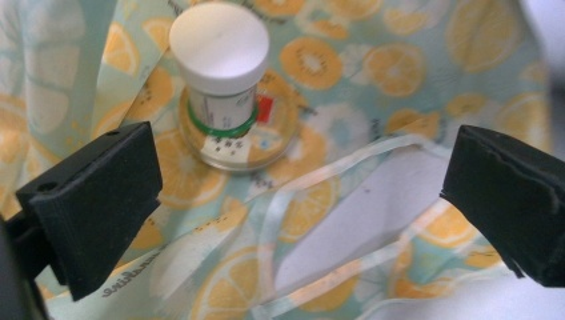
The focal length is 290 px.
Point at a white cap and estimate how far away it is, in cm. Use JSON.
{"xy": [219, 36], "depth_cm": 12.4}
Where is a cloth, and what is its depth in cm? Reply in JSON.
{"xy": [391, 70], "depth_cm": 22.6}
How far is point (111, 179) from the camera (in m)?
0.067
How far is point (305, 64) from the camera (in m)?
0.219
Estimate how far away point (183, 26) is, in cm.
12.2
